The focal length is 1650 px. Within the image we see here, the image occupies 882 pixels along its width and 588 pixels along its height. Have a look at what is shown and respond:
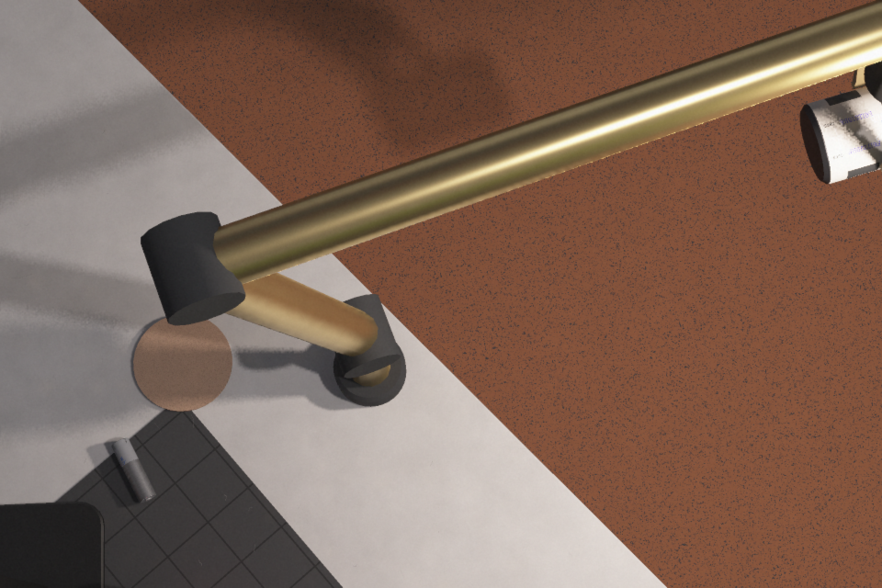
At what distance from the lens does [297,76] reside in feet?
8.840

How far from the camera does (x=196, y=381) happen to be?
1.680 meters

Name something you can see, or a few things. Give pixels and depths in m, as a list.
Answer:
- battery (133,469): 1.646 m

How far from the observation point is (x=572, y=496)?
1656 mm

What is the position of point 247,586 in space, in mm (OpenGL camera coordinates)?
(-191, -290, -1637)

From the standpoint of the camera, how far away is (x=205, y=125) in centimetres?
267.7

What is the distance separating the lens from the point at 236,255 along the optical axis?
1105 millimetres

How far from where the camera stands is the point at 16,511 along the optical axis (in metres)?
1.645

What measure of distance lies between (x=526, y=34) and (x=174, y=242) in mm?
1687

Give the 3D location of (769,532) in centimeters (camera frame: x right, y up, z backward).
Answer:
(50.1, -36.4, -252.0)

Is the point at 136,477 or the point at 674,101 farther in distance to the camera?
the point at 136,477

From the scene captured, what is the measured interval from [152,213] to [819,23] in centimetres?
80.2

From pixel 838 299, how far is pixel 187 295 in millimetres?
1708

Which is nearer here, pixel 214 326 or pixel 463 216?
pixel 214 326

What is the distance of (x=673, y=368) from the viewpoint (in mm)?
2579

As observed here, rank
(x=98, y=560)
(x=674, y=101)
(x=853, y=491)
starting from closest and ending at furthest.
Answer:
(x=674, y=101), (x=98, y=560), (x=853, y=491)

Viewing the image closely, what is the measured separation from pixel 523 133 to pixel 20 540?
2.546 ft

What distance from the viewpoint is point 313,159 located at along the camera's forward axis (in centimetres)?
266.2
